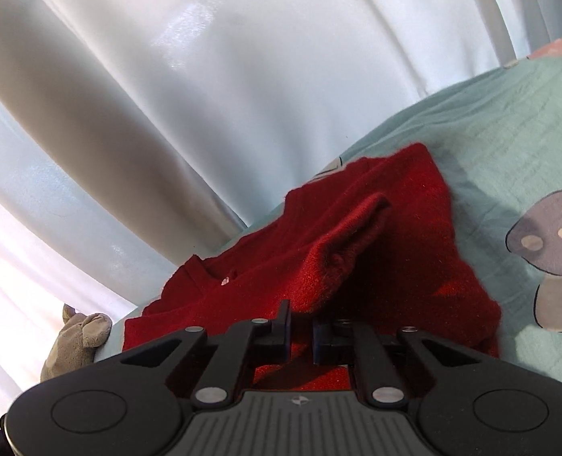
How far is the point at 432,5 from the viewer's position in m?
0.263

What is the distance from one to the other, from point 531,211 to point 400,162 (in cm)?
11.8

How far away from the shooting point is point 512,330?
119 mm

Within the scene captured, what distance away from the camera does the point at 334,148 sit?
0.409 meters

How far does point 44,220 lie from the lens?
42.3cm

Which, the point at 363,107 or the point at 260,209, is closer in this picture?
the point at 363,107

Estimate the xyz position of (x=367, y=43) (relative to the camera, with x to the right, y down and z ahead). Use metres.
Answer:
(0.105, -0.231, 0.311)

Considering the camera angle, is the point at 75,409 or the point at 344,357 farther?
the point at 344,357

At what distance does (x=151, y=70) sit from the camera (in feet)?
1.020

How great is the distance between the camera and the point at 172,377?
0.062 m

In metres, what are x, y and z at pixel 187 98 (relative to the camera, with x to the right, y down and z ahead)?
(-0.120, -0.165, 0.343)

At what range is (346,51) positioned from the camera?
319 mm

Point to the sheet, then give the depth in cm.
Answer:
(517, 134), 18.9 cm

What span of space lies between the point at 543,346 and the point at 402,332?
10.3 centimetres

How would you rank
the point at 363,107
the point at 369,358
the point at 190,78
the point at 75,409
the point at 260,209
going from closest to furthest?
the point at 75,409 → the point at 369,358 → the point at 190,78 → the point at 363,107 → the point at 260,209

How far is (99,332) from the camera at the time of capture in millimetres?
544

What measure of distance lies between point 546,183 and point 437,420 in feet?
0.675

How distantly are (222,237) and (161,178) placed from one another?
13.6 cm
